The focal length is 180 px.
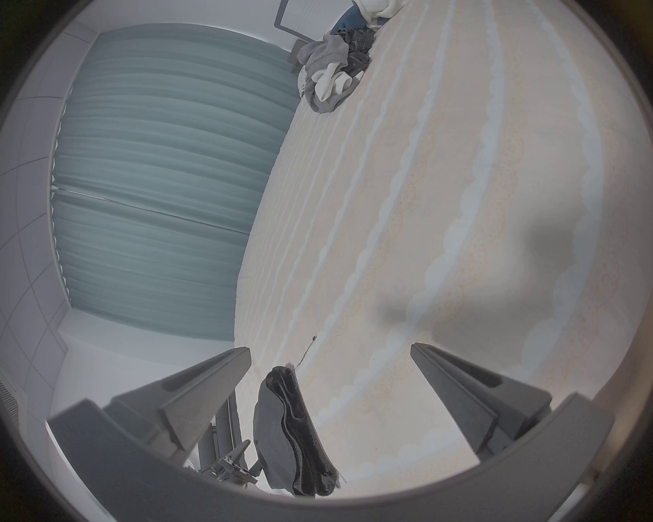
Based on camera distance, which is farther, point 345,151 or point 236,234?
point 236,234

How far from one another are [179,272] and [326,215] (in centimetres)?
195.3

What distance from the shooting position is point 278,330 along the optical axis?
1.123ft

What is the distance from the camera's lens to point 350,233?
0.205 m

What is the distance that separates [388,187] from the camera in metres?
0.165

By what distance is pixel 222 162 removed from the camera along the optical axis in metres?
1.222

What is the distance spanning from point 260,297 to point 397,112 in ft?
1.839

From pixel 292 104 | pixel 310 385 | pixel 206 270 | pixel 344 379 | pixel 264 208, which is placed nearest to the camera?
pixel 344 379

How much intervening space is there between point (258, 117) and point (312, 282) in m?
1.595

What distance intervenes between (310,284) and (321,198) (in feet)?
0.476

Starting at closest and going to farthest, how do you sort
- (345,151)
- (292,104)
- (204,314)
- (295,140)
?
(345,151), (295,140), (292,104), (204,314)

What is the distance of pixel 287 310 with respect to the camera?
318 millimetres

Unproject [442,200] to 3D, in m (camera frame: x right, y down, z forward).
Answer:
(0.088, -0.046, 0.114)

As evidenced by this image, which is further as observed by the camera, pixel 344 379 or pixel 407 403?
pixel 344 379

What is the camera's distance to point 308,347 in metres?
0.231

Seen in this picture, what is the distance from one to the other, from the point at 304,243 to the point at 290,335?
16.3cm

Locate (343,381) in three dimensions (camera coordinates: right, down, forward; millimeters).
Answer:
(18, 125, 162)

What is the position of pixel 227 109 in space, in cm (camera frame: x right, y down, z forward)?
(-79.0, -120.5, 101.3)

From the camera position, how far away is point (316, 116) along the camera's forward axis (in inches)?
18.57

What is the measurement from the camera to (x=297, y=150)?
56.9 centimetres

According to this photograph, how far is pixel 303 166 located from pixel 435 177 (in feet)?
1.337

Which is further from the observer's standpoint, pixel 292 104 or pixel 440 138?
pixel 292 104

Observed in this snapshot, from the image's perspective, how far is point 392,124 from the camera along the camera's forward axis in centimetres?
17.3
